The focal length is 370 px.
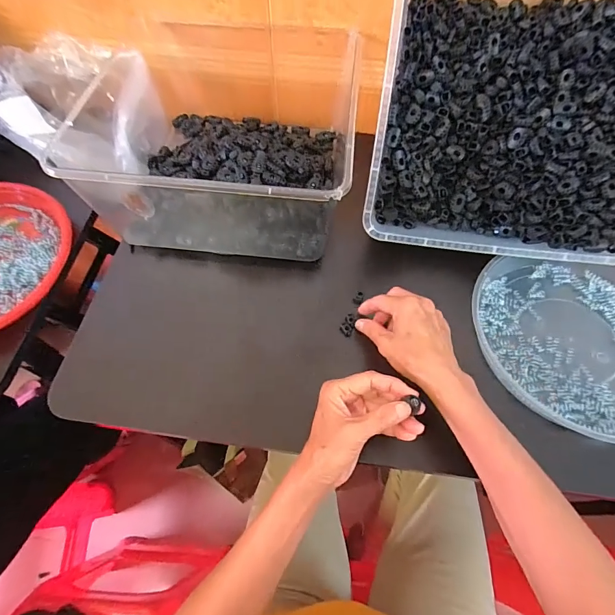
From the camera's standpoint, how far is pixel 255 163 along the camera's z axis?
458mm

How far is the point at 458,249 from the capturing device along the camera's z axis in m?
0.417

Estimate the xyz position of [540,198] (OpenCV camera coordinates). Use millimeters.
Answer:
(260, -122, 416)

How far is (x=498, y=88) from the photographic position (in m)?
0.426

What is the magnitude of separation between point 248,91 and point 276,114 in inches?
2.08

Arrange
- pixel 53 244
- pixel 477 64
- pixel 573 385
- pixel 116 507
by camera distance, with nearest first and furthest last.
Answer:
pixel 573 385, pixel 477 64, pixel 53 244, pixel 116 507

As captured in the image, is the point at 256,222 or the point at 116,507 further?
the point at 116,507

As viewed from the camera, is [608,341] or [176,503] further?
[176,503]

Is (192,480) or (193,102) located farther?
(192,480)

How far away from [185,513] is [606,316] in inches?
42.38

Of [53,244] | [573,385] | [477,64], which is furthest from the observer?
[53,244]

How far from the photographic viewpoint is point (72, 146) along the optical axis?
52.2 centimetres

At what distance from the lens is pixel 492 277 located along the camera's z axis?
18.36 inches

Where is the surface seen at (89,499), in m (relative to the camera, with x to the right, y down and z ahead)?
(-0.600, 0.527, 1.022)

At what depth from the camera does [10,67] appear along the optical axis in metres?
0.525

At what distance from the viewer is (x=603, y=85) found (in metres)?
0.404

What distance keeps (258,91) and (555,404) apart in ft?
1.902

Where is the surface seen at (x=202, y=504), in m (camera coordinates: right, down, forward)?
(-0.300, 0.560, 1.059)

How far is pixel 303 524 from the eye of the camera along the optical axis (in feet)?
1.048

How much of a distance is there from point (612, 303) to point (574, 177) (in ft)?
0.524

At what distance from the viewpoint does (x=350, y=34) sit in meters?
0.486

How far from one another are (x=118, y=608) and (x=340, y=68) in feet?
2.905

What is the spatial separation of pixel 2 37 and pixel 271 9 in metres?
0.432
